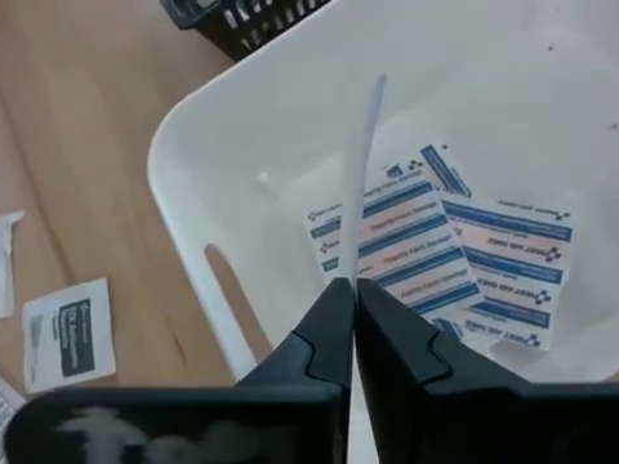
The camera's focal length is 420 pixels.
Find the distance between pixel [168, 142] and the camera. In centimeters, please.
Answer: Measured from the camera, pixel [168, 142] is 14.0 cm away.
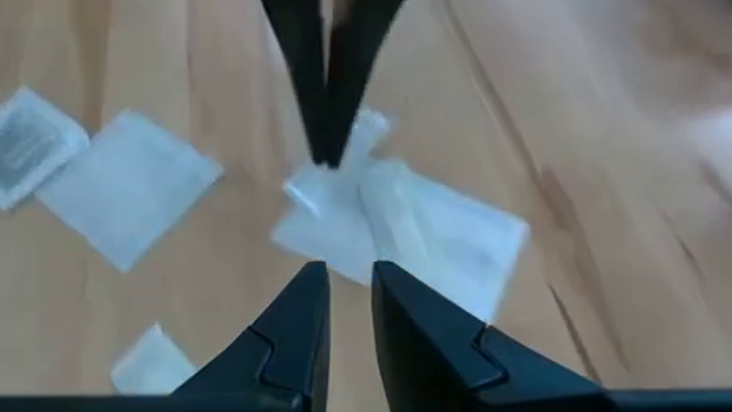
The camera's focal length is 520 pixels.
Find the distance between pixel [314, 156] and the camera. In centimeters, please.
Answer: Measured from the camera, pixel [314, 156] is 18.4 cm away.
